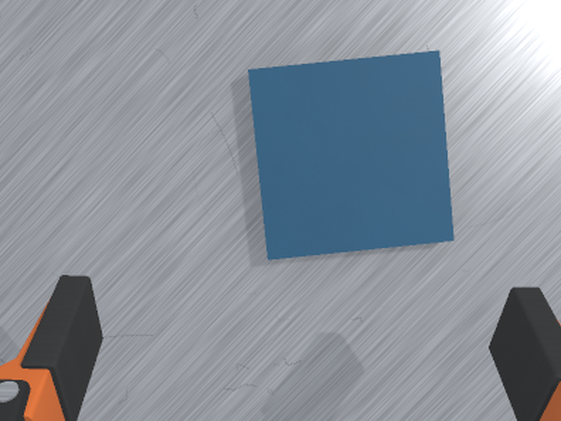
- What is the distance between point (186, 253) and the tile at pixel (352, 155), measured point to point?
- approximately 2.5 inches
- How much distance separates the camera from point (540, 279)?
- approximately 7.7 inches
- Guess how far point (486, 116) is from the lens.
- approximately 7.6 inches
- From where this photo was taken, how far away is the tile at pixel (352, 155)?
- approximately 7.3 inches
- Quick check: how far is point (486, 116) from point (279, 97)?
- approximately 2.8 inches
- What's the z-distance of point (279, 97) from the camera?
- approximately 7.2 inches
